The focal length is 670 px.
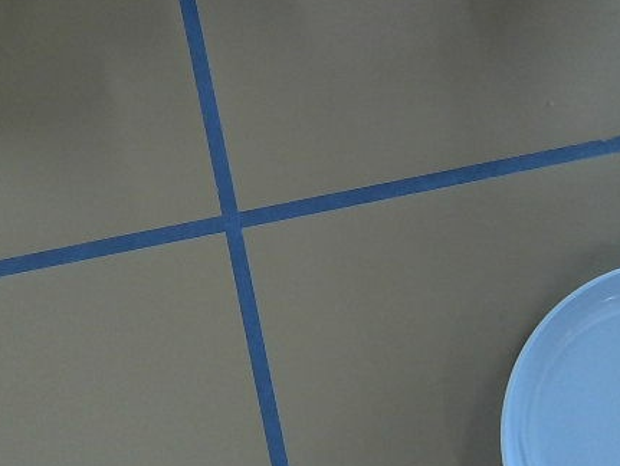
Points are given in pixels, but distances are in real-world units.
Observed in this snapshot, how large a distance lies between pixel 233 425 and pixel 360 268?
12.0 cm

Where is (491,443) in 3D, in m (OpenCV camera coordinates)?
(0.109, 0.127, 0.401)

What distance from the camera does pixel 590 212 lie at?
1.347ft

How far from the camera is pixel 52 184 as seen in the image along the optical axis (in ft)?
1.32

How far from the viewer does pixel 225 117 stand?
0.41 metres

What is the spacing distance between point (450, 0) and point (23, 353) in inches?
13.18

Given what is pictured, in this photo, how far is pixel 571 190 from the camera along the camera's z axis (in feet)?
1.35

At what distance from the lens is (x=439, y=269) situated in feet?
1.33

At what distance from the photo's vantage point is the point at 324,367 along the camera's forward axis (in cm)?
40.0

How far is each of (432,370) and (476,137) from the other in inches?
5.69

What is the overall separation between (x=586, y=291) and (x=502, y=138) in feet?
0.34

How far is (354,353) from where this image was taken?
15.78 inches

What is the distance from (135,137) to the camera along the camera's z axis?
1.330ft

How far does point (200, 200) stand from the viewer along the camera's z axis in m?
0.40

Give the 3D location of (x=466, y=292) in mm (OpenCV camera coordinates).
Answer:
(95, 36, 405)

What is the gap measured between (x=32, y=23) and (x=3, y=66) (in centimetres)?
3.1

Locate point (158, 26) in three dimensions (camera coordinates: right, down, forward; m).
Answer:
(-0.092, -0.125, 0.410)

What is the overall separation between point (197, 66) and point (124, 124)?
5.6cm
